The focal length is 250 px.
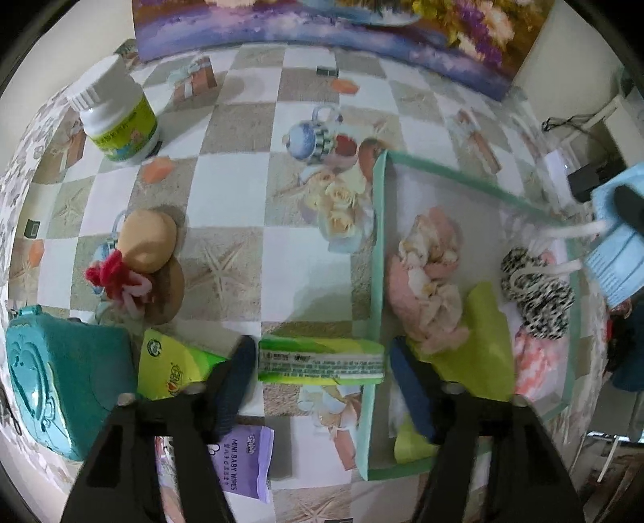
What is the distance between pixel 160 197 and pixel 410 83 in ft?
1.011

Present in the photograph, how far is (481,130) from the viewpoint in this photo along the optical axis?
0.751 feet

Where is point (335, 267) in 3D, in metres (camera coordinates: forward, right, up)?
(0.173, 0.011, 0.006)

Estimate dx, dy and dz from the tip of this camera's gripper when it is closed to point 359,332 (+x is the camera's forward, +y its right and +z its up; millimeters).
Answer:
(37, 27, -5)

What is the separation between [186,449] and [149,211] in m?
0.165

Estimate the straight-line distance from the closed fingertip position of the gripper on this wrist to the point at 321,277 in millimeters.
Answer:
52

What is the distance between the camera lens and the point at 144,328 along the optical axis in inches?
5.69

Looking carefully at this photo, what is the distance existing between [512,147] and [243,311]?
1.302 ft

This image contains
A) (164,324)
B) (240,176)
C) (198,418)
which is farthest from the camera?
(240,176)

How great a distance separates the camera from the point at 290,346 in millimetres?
114

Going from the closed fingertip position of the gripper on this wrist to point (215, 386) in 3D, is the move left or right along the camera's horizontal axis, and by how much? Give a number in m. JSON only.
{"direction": "left", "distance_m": 0.036}

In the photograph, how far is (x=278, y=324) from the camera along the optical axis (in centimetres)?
16.1

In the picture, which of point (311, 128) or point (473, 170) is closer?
point (311, 128)

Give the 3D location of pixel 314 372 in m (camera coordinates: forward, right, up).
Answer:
(0.112, -0.003, -0.046)

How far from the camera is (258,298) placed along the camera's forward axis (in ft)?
0.531

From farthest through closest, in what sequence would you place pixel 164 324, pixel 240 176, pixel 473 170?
pixel 473 170
pixel 240 176
pixel 164 324

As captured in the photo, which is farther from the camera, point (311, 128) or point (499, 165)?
point (499, 165)

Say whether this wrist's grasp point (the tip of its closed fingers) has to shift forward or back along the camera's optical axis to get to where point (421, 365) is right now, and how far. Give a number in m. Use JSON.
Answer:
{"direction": "back", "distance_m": 0.043}

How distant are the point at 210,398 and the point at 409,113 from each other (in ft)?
0.951

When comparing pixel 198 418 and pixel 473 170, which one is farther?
pixel 473 170

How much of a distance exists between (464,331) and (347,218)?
0.385 ft

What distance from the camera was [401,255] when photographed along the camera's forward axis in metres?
0.154

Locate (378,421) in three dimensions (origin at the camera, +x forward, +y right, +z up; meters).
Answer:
(0.154, 0.042, -0.105)

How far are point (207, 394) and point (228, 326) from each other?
0.290 feet

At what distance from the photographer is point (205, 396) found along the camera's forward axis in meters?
0.069

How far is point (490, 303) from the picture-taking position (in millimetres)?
167

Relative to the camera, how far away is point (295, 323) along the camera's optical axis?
162 millimetres
